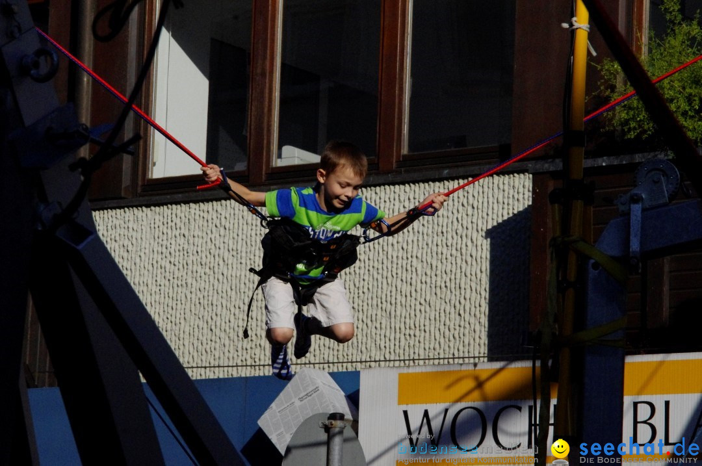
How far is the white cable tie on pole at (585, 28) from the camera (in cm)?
881.2
